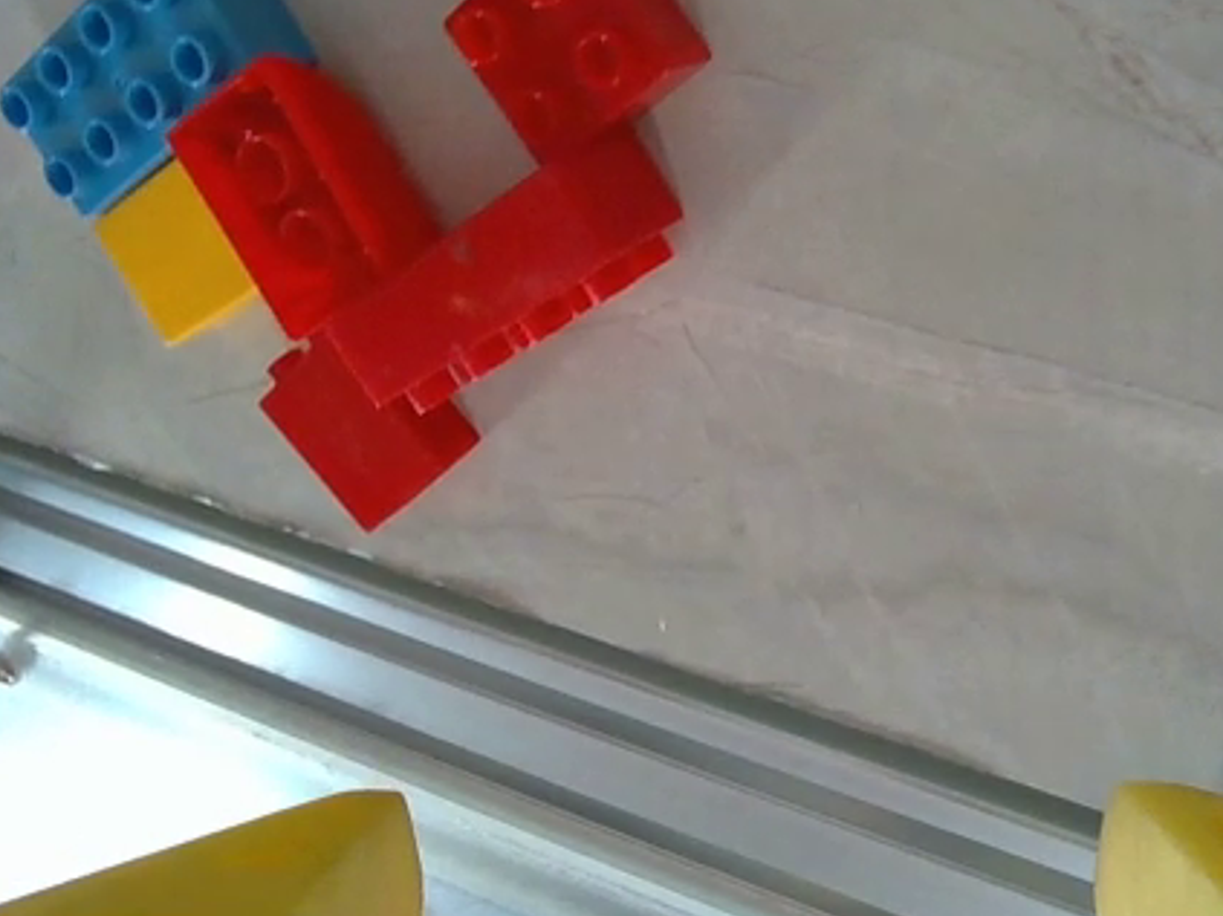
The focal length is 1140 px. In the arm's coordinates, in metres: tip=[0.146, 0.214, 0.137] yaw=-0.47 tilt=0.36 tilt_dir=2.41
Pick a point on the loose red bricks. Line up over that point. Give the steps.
Loose red bricks: at (504, 258)
Where the gripper would land: (990, 370)
Error right in the picture ≈ -0.080 m
Error up in the picture ≈ 0.022 m
Picture right, in the arm's axes = (cos(yaw), sin(yaw)) = (cos(-0.47), sin(-0.47)) = (0.892, -0.453)
Picture up, in the arm's axes = (-sin(yaw), cos(yaw)) = (0.453, 0.892)
Move = error right * picture right + error up * picture up = -0.080 * (0.892, -0.453) + 0.022 * (0.453, 0.892) = (-0.061, 0.056) m
Target = tip + move = (0.146, 0.214) + (-0.061, 0.056) = (0.085, 0.270) m
Distance to move = sqrt((-0.061)^2 + 0.056^2) = 0.083 m
Lined up before the move (within 0.02 m)? 0.083 >= 0.02, so no
